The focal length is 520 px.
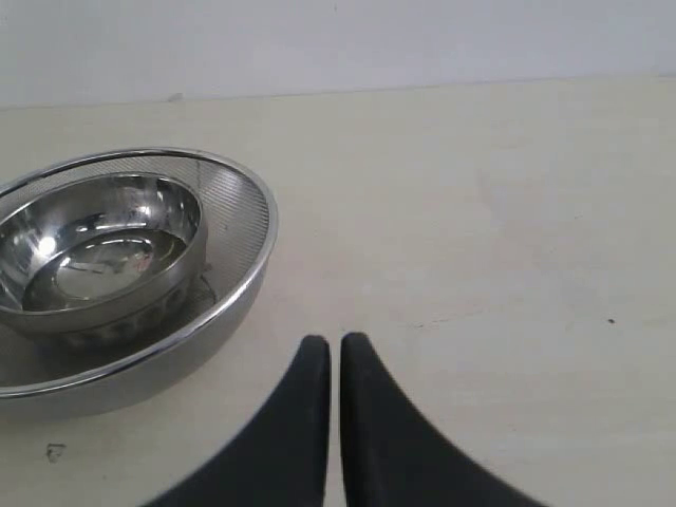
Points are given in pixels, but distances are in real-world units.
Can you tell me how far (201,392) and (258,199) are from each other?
0.406ft

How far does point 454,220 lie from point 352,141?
172mm

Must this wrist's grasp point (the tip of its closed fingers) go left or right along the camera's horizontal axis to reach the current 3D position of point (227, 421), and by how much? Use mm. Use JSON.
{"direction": "left", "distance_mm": 60}

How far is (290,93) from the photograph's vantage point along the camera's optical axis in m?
0.662

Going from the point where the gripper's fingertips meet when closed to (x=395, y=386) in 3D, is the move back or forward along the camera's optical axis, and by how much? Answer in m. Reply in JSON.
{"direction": "back", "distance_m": 0.034}

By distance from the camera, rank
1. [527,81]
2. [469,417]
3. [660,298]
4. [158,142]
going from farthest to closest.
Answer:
1. [527,81]
2. [158,142]
3. [660,298]
4. [469,417]

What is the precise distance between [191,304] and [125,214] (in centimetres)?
8.8

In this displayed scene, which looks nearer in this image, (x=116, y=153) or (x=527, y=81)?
(x=116, y=153)

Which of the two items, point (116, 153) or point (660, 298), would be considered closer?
point (660, 298)

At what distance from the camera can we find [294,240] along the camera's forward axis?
1.379 feet

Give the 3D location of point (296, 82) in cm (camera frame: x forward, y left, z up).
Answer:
(65.4, 5.1, 18.4)

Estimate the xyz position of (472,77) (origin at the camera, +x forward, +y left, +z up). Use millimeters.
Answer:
(649, -169, 188)

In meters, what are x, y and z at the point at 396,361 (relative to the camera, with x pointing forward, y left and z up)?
(0.319, -0.037, -0.081)

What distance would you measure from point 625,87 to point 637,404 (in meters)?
0.465

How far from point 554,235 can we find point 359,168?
0.188 metres

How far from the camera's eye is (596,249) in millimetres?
391

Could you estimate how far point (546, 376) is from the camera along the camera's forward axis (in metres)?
0.304

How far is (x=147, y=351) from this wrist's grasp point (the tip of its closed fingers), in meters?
0.144

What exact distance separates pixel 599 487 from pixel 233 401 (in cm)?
19.4

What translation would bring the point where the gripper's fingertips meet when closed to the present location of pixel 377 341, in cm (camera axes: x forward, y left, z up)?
(21.2, -2.7, -4.0)

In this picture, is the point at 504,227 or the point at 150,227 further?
the point at 504,227

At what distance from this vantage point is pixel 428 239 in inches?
16.24

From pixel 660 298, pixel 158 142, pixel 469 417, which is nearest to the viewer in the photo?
pixel 469 417

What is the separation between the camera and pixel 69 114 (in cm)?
64.8

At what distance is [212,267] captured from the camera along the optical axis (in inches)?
14.33

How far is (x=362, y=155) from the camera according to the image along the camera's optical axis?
528 mm

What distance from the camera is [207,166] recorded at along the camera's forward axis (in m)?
0.380
